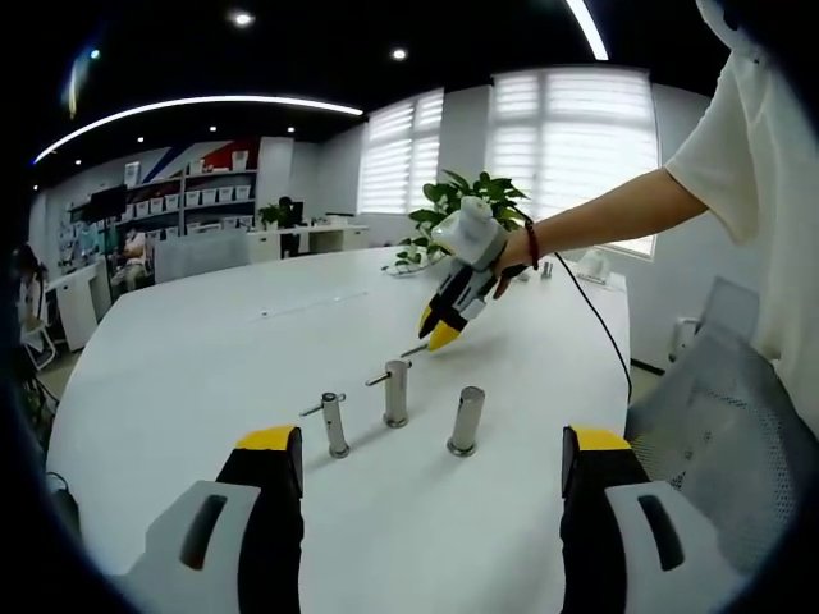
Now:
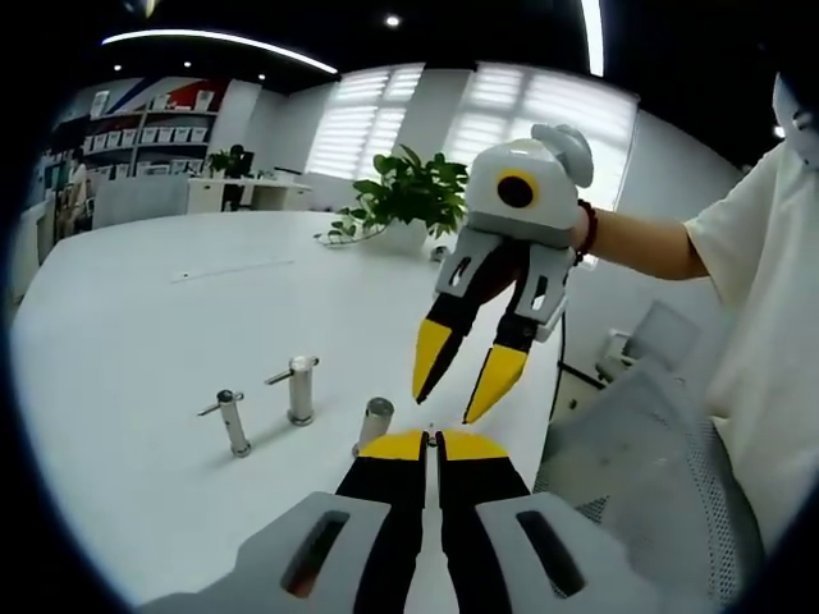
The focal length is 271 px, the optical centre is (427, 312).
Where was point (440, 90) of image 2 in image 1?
[466, 110]
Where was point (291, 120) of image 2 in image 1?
[331, 167]
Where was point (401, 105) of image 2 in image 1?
[433, 133]
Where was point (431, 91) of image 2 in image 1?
[458, 114]
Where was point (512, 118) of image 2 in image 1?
[541, 123]
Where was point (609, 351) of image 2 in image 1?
[681, 339]
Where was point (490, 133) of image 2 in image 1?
[525, 143]
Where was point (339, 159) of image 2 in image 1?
[388, 195]
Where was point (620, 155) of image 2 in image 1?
[648, 135]
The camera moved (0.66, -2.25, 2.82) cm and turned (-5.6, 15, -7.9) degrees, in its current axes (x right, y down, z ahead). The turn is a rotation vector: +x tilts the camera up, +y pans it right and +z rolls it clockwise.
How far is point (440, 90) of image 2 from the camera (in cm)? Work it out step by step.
Same point in image 1: (466, 110)
Lens distortion: too large to triangulate
Depth by eye ≈ 223.1 cm
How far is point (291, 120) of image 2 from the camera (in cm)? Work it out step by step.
Same point in image 1: (331, 167)
Lens distortion: too large to triangulate
Depth by eye ≈ 352.0 cm
